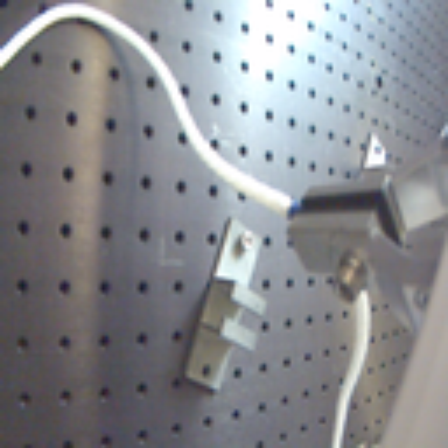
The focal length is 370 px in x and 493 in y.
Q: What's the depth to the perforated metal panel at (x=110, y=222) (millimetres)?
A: It's about 214 millimetres away.
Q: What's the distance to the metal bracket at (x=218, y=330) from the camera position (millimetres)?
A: 227 millimetres.
